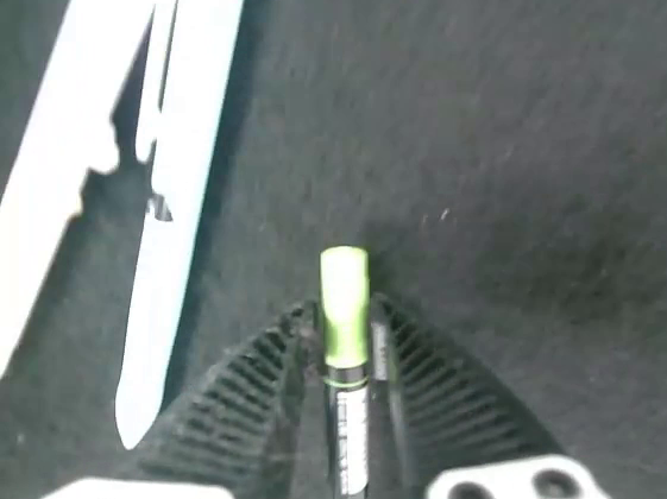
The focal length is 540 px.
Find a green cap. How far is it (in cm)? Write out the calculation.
Pixel: (341, 263)
Edges: (344, 246), (344, 367)
Span in the image = 367 - 246 = 121 px
Actual span ≈ 2.8 cm
Depth = focal length × actual span / span in the image = 540 × 2.8 / 121 = 12.5 cm
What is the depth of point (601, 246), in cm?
12.9
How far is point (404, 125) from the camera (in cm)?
12.0
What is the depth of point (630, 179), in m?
0.123
